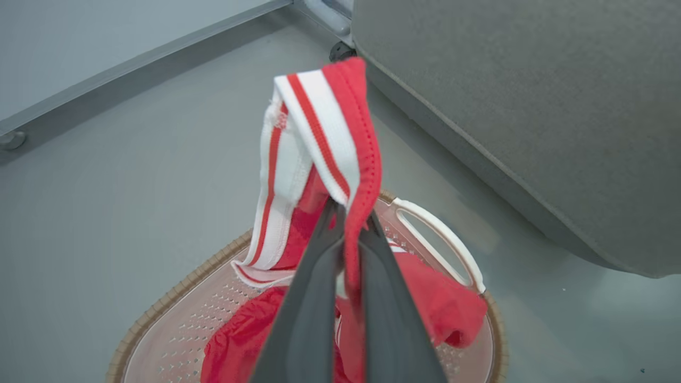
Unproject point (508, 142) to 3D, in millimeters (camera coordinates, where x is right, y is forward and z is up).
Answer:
(205, 314, 50)

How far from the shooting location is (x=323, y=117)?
91 millimetres

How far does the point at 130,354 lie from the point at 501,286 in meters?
0.455

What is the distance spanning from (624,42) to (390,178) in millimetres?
315

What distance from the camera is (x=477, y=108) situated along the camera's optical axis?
322 mm

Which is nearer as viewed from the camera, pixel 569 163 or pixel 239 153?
pixel 569 163

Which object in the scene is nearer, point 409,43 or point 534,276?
point 409,43

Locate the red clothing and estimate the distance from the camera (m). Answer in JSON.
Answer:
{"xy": [320, 121], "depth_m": 0.091}

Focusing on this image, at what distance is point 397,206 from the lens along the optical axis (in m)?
0.265

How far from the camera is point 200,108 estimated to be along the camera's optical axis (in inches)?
19.44

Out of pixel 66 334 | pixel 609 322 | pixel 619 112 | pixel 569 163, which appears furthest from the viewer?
pixel 609 322

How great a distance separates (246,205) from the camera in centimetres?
41.4

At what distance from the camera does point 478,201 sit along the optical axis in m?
0.450

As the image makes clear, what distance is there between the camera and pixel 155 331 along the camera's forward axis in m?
0.207

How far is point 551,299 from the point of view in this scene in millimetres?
389

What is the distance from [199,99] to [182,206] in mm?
224

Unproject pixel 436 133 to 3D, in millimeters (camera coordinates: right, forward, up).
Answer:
(151, 409, 80)

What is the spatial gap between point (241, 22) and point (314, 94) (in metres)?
0.538
